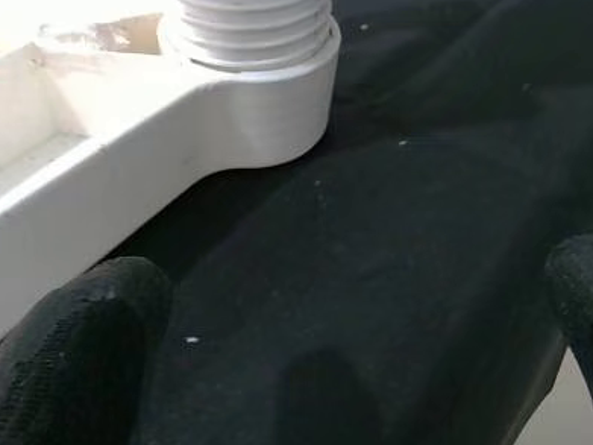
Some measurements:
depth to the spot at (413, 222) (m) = 0.211
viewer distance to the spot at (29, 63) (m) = 0.201
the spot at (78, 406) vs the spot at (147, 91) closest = spot at (78, 406)
